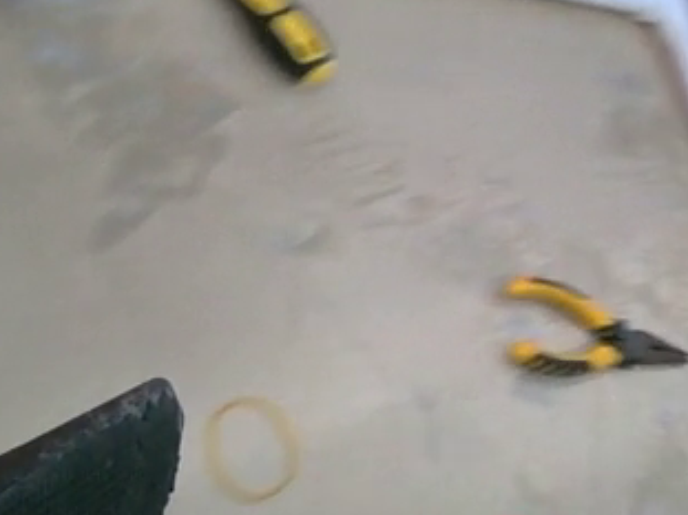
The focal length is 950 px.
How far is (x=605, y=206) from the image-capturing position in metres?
0.639

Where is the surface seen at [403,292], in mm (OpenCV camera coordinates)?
(34, 19, 520)

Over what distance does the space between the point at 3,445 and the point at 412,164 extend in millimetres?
268

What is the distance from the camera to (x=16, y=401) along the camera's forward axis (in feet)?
1.313

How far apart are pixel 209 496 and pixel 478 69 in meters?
0.335

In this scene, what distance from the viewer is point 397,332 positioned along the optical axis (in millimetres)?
507

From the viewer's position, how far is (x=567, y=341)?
0.569 meters

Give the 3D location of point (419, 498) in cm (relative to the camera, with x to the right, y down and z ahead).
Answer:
(3.9, 12.0, 47.7)

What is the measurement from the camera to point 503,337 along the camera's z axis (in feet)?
1.791

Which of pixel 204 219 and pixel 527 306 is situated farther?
pixel 527 306

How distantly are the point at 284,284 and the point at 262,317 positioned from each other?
0.89 inches

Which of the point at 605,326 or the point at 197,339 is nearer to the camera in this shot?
the point at 197,339

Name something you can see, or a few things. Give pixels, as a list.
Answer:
- tan rubber band [251,449]

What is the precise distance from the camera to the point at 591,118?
2.188 feet

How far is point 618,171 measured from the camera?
66.2cm

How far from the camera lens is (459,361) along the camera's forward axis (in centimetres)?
52.2

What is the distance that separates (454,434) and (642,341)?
0.165 metres

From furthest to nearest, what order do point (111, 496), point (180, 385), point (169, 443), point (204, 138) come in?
point (204, 138) > point (180, 385) > point (169, 443) > point (111, 496)
